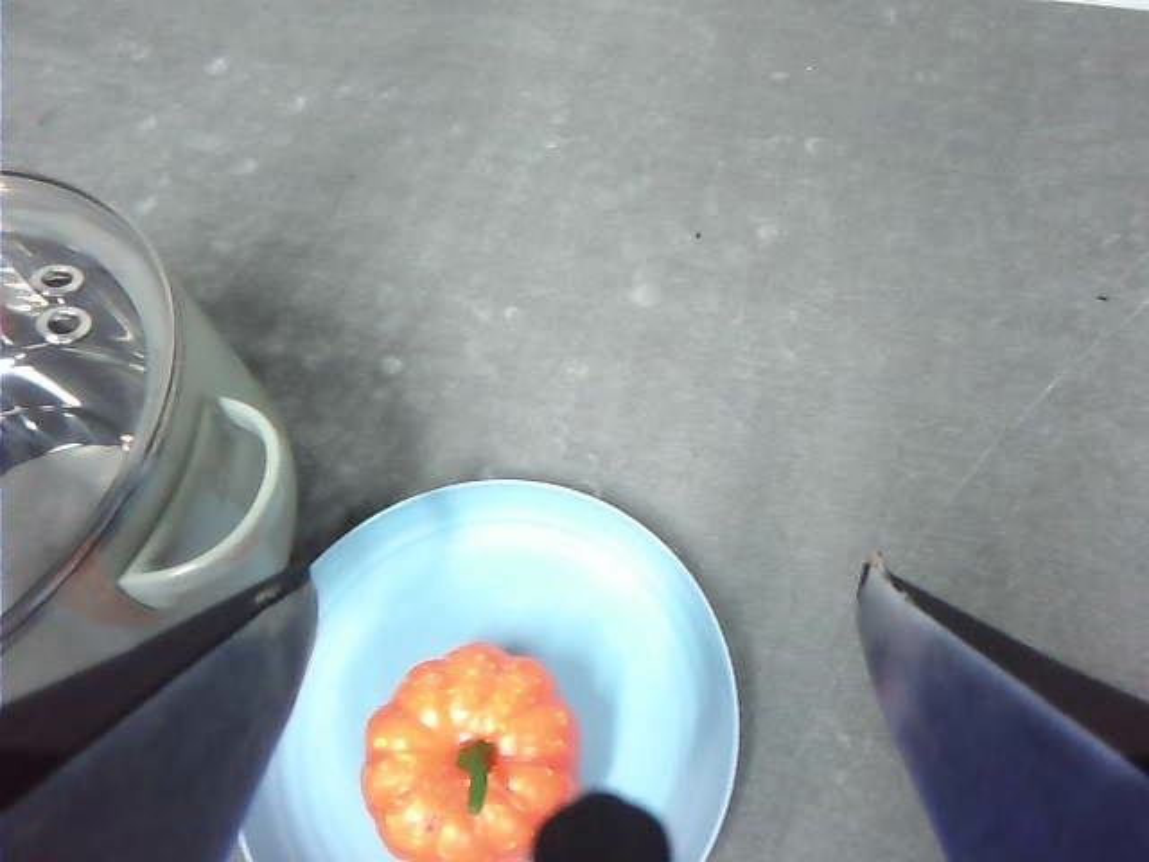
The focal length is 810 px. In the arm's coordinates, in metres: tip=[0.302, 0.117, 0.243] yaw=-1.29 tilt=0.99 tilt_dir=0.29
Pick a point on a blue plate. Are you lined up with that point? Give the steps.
Blue plate: pixel (535, 570)
Going straight down, the gripper lands at: (587, 828)
Gap right in the picture ≈ -0.024 m
Gap up in the picture ≈ 0.105 m
Picture right, in the arm's axes = (cos(yaw), sin(yaw)) = (cos(-1.29), sin(-1.29)) = (0.277, -0.961)
Picture up, in the arm's axes = (-sin(yaw), cos(yaw)) = (0.961, 0.277)
Move = gap right × picture right + gap up × picture up = -0.024 × (0.277, -0.961) + 0.105 × (0.961, 0.277) = (0.094, 0.052) m
New position = tip + move = (0.302, 0.117) + (0.094, 0.052) = (0.396, 0.169) m
Distance to move = √(0.094² + 0.052²) = 0.107 m
Lined up (within 0.02 m)? 0.107 ≥ 0.02, so no
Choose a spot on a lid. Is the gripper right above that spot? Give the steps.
Lid: pixel (85, 300)
Going straight down, the gripper lands at: (587, 828)
Gap right in the picture ≈ -0.201 m
Gap up in the picture ≈ 0.172 m
Picture right, in the arm's axes = (cos(yaw), sin(yaw)) = (cos(-1.29), sin(-1.29)) = (0.277, -0.961)
Picture up, in the arm's axes = (-sin(yaw), cos(yaw)) = (0.961, 0.277)
Move = gap right × picture right + gap up × picture up = -0.201 × (0.277, -0.961) + 0.172 × (0.961, 0.277) = (0.110, 0.241) m
New position = tip + move = (0.302, 0.117) + (0.110, 0.241) = (0.412, 0.358) m
Distance to move = √(0.110² + 0.241²) = 0.265 m
Lined up (within 0.02 m)? 0.265 ≥ 0.02, so no
